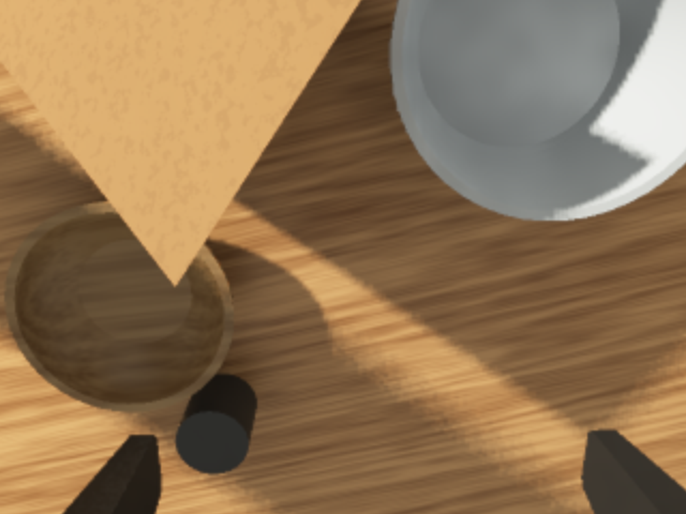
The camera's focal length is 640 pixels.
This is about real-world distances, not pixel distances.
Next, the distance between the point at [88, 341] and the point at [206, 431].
0.062m
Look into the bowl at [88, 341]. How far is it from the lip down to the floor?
0.020m
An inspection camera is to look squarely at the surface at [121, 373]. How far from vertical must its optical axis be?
46°
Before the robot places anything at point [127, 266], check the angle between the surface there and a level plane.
0°
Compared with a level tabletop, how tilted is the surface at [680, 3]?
79°
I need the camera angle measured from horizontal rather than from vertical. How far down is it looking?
71°
